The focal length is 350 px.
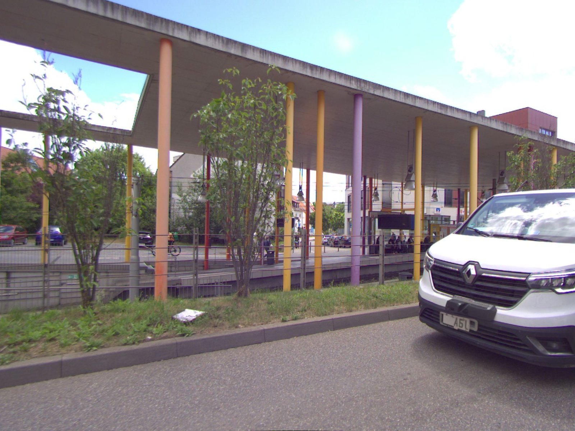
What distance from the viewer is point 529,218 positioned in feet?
18.4

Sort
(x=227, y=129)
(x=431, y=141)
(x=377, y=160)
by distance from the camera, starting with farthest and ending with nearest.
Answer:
(x=377, y=160), (x=431, y=141), (x=227, y=129)

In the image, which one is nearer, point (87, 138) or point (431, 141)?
point (87, 138)

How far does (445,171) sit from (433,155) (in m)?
5.61

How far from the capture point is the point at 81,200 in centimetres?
432

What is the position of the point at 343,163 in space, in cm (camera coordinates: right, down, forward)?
(374, -332, 2363)

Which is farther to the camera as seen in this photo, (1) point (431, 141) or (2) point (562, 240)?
(1) point (431, 141)

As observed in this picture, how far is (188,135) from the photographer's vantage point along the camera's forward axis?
1770 centimetres

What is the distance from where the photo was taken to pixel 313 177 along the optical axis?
10870 mm

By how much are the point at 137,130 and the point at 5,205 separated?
72.6 ft

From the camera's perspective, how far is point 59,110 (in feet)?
13.3

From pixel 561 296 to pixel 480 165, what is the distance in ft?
69.4

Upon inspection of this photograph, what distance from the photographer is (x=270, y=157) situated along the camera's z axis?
5.14 m

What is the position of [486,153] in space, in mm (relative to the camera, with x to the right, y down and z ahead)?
(10728, -3190, 18810)

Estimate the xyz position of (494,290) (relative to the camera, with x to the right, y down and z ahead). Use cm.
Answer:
(232, 81, 391)

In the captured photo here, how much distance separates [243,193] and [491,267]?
3.60 meters

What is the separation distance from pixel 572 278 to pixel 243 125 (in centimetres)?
425

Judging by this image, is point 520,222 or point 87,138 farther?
point 520,222

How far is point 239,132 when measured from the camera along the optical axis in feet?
16.2

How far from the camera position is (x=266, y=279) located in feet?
69.5

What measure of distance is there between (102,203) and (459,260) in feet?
14.5

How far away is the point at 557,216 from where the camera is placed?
547 centimetres

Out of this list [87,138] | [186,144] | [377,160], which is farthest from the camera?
[377,160]
